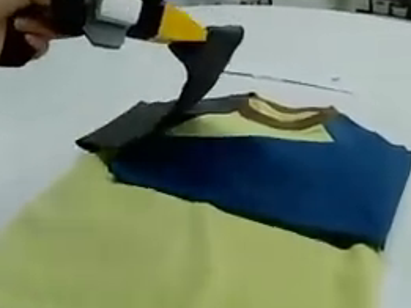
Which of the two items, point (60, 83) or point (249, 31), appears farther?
point (249, 31)

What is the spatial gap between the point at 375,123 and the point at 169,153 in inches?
9.95

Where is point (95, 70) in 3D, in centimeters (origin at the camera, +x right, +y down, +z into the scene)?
(-25.0, -19.6, 71.3)

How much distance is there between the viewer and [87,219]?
30.4cm

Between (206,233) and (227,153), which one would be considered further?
(227,153)

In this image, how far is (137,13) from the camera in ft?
0.698

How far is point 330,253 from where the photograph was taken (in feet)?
0.752

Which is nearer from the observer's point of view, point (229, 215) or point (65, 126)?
point (229, 215)

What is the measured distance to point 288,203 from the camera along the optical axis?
0.898 feet

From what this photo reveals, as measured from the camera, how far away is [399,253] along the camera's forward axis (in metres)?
0.215

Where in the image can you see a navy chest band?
(285, 181)

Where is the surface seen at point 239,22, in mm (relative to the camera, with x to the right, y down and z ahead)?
(93, -364, 863)

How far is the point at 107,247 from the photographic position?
0.271 m

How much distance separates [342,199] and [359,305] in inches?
3.97

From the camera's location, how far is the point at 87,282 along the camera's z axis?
9.62 inches

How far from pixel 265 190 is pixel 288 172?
0.112 feet

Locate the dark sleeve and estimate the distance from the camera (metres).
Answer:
(211,58), 0.269 metres

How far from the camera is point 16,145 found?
1.571 ft

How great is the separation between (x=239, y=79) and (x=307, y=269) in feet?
1.212
